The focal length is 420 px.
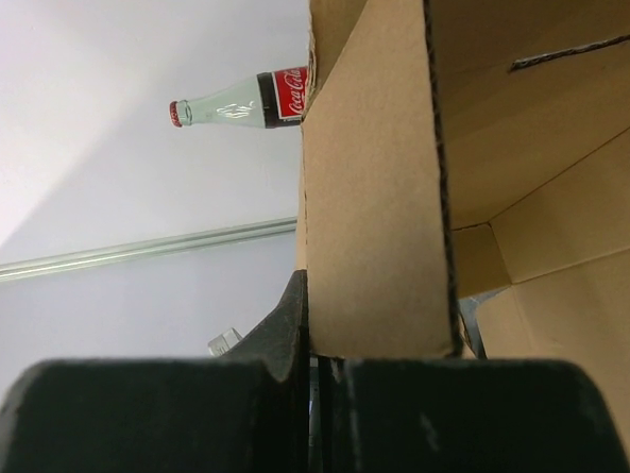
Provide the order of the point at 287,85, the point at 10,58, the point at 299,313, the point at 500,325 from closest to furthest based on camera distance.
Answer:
the point at 299,313, the point at 500,325, the point at 287,85, the point at 10,58

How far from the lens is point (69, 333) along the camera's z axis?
89.4 centimetres

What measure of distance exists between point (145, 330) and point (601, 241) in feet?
2.87

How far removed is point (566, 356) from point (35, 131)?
2.640 feet

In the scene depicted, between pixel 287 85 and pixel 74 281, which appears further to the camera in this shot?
pixel 74 281

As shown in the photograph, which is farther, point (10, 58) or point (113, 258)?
point (113, 258)

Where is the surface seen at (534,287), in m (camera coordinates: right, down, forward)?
(0.161, 0.037, 0.300)

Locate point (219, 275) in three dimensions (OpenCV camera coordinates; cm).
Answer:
(-22.2, 9.1, 97.0)

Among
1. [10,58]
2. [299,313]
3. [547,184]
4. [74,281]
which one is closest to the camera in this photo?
[299,313]

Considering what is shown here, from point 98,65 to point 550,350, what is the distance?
0.68m

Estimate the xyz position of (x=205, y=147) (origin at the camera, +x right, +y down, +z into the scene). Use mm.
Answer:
(-208, -169, 788)

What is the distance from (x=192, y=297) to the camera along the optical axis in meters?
0.94

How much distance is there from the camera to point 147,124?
0.72m

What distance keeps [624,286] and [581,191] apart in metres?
0.06

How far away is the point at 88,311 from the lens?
91.8 centimetres

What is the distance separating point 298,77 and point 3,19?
41.7cm

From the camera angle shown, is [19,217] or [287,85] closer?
[287,85]

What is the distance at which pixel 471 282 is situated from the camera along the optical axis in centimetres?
32.7

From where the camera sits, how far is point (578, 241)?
258 mm

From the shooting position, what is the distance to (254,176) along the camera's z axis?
2.904ft

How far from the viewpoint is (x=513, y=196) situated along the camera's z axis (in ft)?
0.96

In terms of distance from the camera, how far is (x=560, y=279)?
0.28m

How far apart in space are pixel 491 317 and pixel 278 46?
0.50m
